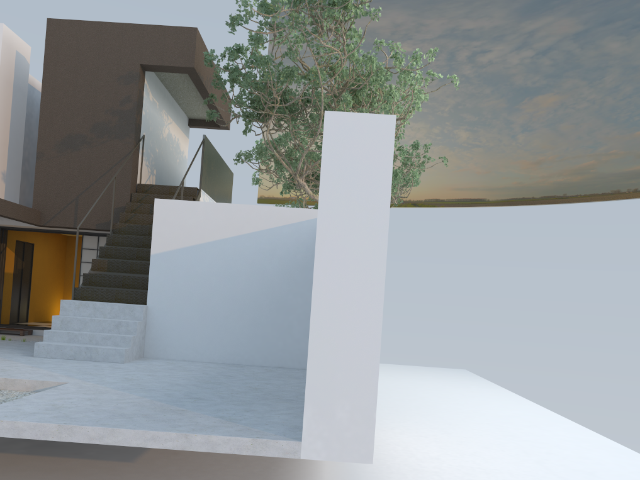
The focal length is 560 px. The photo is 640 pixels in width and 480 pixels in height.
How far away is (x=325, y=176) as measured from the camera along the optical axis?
382cm

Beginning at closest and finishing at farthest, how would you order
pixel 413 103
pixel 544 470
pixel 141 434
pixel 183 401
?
pixel 141 434
pixel 183 401
pixel 544 470
pixel 413 103

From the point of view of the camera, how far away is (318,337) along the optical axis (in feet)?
12.1

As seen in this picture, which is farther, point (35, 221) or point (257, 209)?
point (35, 221)

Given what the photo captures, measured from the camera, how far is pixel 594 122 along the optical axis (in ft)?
59.9

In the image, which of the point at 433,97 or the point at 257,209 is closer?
the point at 257,209

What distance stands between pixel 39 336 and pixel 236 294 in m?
4.99

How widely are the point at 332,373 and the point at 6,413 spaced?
2.36 metres

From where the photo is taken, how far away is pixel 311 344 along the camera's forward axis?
3.69 meters

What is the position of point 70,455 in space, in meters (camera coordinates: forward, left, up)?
(5.36, 2.49, -2.15)

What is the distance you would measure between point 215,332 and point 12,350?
8.95 ft

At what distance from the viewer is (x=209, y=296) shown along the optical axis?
7.75m

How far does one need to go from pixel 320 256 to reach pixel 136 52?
819 cm

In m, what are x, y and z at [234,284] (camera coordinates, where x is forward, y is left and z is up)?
(7.77, 1.20, -0.63)

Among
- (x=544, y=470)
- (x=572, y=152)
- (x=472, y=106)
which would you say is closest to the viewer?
(x=544, y=470)

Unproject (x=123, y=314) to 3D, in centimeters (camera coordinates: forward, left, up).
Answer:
(758, 270, -103)

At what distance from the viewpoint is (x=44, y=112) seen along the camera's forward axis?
1030 cm

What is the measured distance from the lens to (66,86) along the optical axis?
1035cm

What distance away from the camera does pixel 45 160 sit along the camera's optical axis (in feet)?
33.5

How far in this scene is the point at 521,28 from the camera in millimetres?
20222

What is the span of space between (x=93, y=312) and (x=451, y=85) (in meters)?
17.1

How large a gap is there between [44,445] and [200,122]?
377 inches

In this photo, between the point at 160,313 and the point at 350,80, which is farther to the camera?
the point at 350,80
